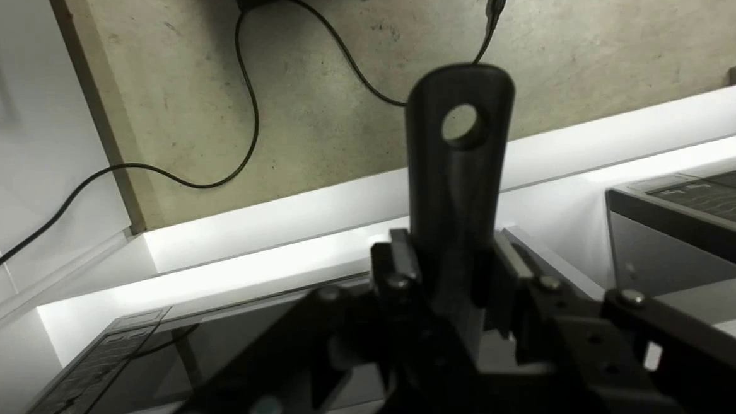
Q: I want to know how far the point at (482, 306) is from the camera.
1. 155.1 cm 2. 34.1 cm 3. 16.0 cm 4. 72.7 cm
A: 3
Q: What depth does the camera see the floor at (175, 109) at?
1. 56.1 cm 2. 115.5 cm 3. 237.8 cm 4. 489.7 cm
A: 2
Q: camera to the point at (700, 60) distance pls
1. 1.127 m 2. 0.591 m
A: 1
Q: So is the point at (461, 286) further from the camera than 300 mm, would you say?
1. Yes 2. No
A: 2
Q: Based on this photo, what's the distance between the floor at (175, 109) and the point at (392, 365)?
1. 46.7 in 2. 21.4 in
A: 1
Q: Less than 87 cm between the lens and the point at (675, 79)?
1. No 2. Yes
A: 1
